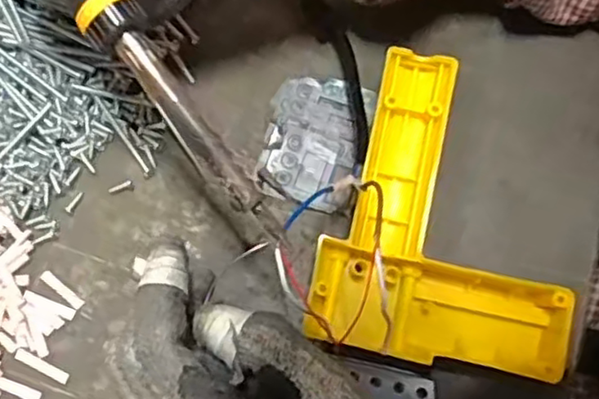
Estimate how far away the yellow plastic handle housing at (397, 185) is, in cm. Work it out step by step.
Endpoints: (431, 55), (431, 366)
True size ≈ 15.0 cm
Size in the image = 366 - 55 = 311 px
Focal length ≈ 630 px
Distance from the camera = focal length · true size / size in the image = 630 · 15.0 / 311 = 30.4 cm
